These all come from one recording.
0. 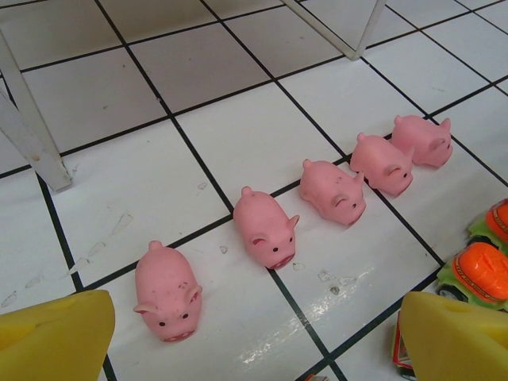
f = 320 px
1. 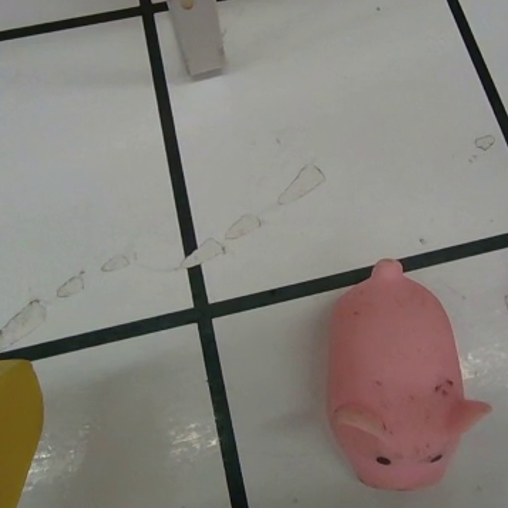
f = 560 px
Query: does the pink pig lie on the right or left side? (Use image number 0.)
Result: left
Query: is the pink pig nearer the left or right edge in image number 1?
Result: right
